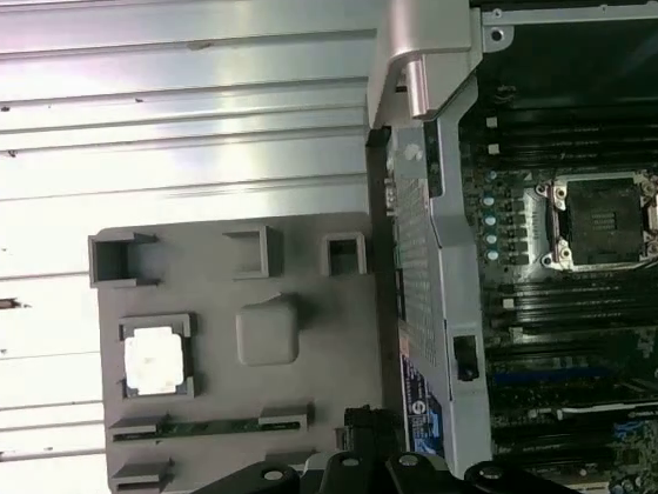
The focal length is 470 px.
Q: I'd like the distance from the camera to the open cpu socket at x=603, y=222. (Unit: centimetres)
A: 35.0
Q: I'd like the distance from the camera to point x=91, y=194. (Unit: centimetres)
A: 37.5
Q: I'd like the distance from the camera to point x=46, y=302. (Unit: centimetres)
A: 37.3
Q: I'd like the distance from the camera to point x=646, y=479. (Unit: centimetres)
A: 34.4
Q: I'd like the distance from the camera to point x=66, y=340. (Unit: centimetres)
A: 37.1
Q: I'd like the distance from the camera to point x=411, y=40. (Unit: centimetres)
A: 20.9
